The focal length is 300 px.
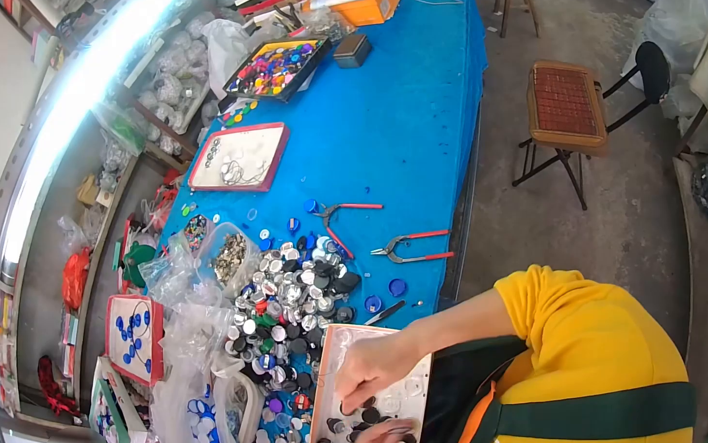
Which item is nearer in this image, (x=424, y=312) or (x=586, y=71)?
(x=424, y=312)

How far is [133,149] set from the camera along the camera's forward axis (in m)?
1.234

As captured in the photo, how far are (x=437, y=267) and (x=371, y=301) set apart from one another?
13.3 centimetres

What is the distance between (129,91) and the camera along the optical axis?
122.6cm

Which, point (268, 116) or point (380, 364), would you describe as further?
point (268, 116)

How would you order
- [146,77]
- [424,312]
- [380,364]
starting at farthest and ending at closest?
[146,77] > [424,312] > [380,364]

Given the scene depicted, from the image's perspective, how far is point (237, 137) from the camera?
33.29 inches

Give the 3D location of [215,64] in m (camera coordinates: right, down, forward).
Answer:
(-0.825, -0.908, 1.443)

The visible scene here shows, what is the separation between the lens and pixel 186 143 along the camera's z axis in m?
1.612

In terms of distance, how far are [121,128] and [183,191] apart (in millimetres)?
803

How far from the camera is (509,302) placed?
1.014 feet

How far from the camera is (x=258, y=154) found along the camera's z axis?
0.789 metres

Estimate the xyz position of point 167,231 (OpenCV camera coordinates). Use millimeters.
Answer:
(-606, 40, 832)

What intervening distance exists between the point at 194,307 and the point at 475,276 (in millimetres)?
917

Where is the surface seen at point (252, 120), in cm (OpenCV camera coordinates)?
(-32.1, -31.4, 86.3)

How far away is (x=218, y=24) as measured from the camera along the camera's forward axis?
4.372 ft

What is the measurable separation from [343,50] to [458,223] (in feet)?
2.296

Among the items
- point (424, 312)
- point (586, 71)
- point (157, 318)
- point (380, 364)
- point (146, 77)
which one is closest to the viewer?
point (380, 364)

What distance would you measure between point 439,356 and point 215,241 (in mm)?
575

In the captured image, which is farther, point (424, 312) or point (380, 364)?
point (424, 312)

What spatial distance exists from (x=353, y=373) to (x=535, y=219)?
98.2cm

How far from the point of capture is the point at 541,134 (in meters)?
0.666

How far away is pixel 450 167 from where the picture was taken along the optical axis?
571 mm
